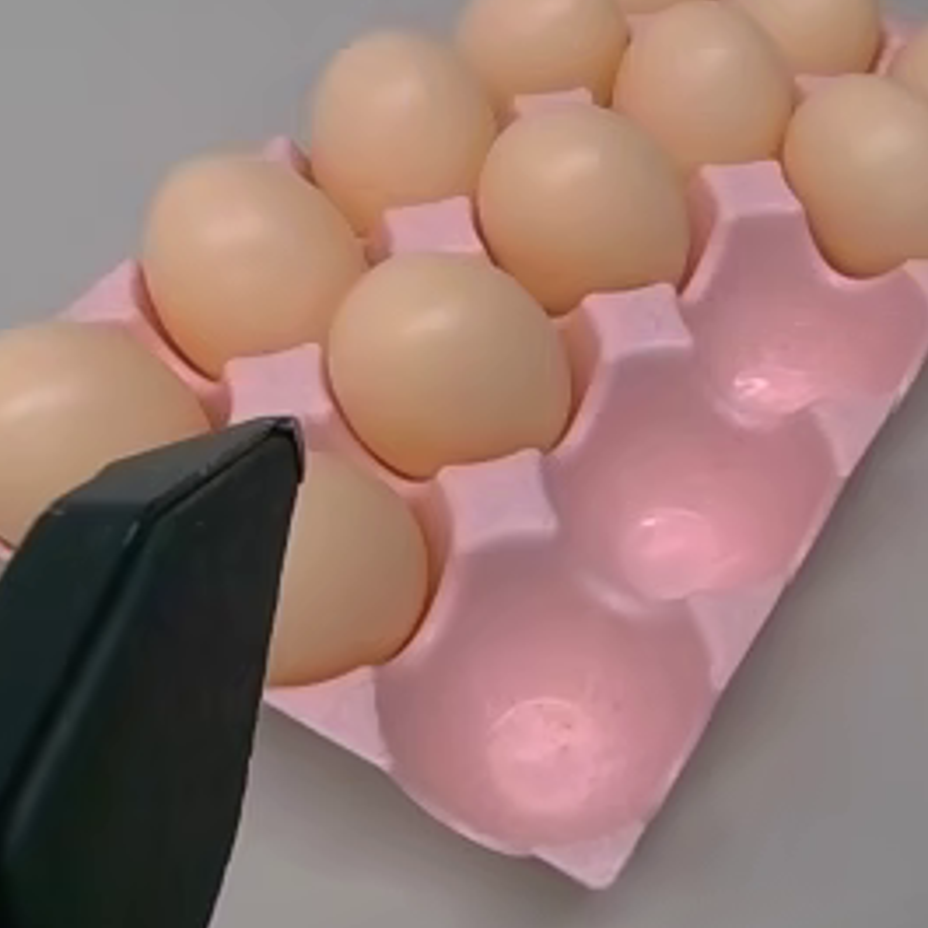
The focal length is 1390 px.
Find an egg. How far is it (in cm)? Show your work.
Location: (894, 190)
Opposite edges: (840, 78), (925, 258)
Span in pixels = sqrt((925 - 840)^2 + (258 - 78)^2) = 199 px
Physical span ≈ 4.0 cm
Distance = focal length * physical span / span in pixels = 1390 * 4.0 / 199 = 27.9 cm
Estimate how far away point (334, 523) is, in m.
0.20
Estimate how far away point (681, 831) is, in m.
0.21
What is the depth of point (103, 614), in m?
0.07
